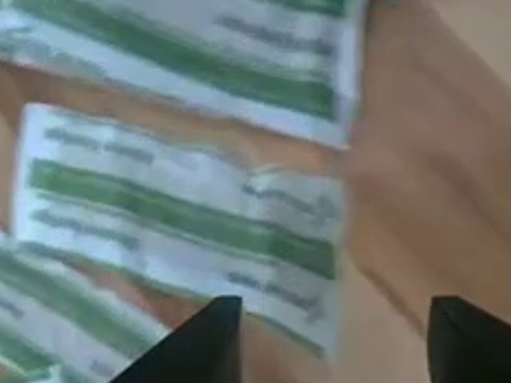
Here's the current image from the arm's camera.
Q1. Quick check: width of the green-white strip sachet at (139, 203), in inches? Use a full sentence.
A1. To fit around the green-white strip sachet at (139, 203), the fingers should spread 1.3 inches.

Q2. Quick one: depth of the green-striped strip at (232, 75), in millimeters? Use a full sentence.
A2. In camera coordinates, the green-striped strip at (232, 75) has a depth of 145 millimeters.

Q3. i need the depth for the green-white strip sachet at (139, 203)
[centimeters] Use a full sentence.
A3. Seen from the camera, the green-white strip sachet at (139, 203) lies at a depth of 15.9 centimeters.

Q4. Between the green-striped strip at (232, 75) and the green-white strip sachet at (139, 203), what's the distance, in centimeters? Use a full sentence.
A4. The distance of the green-striped strip at (232, 75) from the green-white strip sachet at (139, 203) is about 3.6 centimeters.

